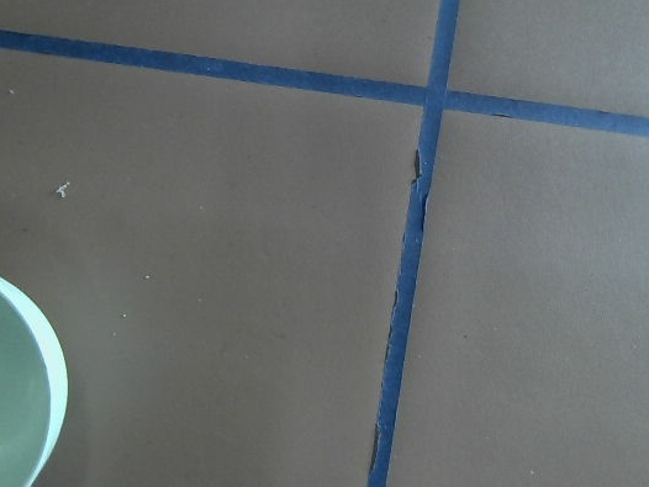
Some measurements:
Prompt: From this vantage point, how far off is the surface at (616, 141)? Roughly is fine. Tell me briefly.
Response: The camera is 305 millimetres from the surface at (616, 141).

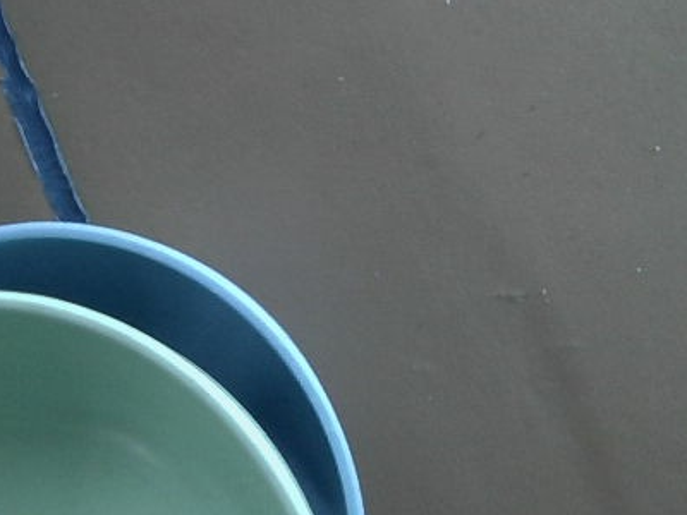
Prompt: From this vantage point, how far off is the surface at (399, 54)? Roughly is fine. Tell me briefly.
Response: The camera is 251 millimetres from the surface at (399, 54).

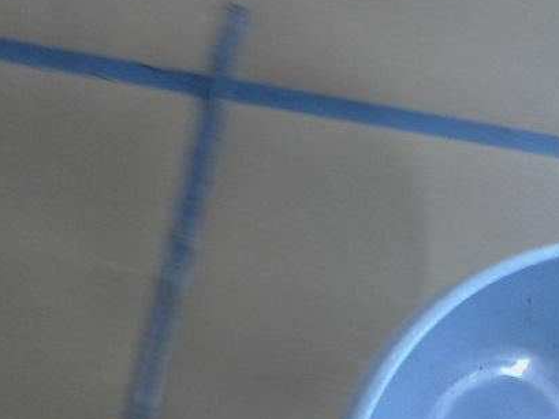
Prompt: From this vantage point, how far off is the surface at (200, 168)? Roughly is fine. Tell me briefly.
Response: The camera is 269 millimetres from the surface at (200, 168).

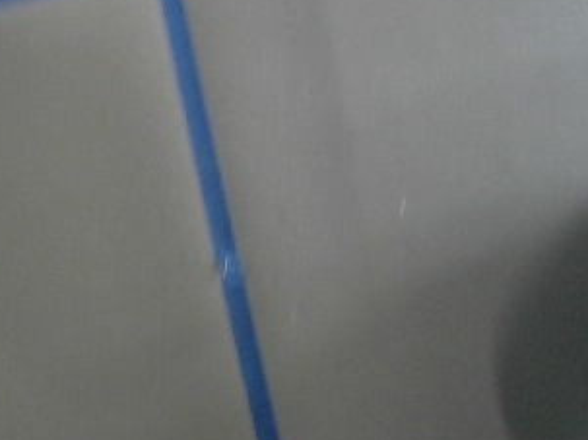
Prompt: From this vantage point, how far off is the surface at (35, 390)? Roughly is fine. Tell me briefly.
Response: The camera is 380 millimetres from the surface at (35, 390).

